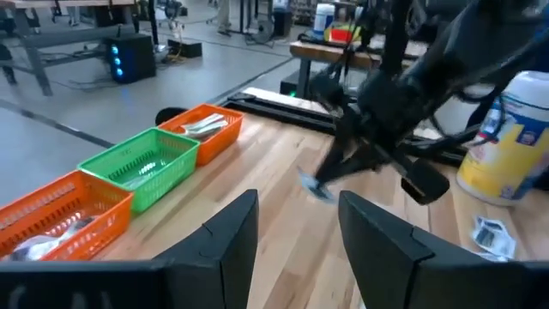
Moving straight along its axis, the tool tip reaches the level of the orange basket at (79,196) after 254 mm.
With respect to the fingers, the orange basket at (79,196) is located on the left.
